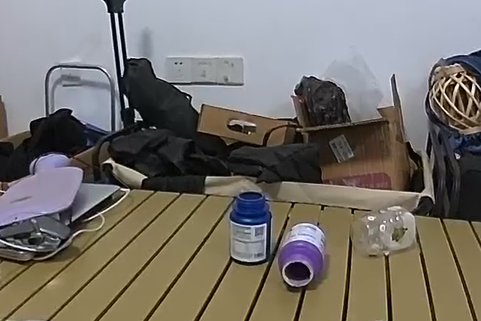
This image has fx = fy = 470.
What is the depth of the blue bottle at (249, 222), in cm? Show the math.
True size ≈ 10.7 cm
Edge pixels: (248, 191), (252, 265)
Apparent size = √((252 - 248)² + (265 - 191)²) = 74 px
Depth = focal length × true size / apparent size = 470 × 10.7 / 74 = 68.0 cm
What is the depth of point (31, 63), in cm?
160.6
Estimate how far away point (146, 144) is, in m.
1.13
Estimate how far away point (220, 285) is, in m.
0.62
